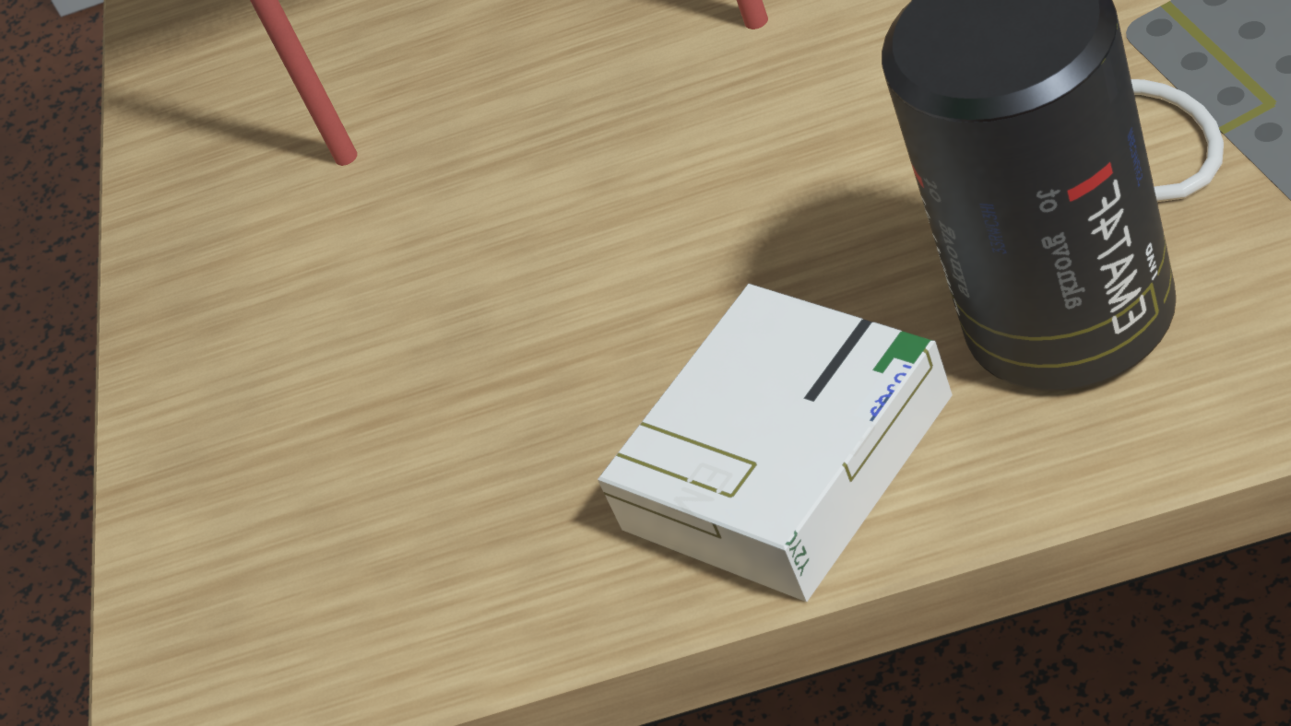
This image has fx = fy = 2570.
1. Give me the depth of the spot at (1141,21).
875 mm.
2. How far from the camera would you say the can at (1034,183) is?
709 mm.
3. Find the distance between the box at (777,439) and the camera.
762 mm.
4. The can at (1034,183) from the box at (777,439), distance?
112 mm.
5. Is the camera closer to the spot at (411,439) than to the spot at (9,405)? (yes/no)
Yes.
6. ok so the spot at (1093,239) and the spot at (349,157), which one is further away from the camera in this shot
The spot at (349,157).
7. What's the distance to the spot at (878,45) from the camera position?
908 mm.
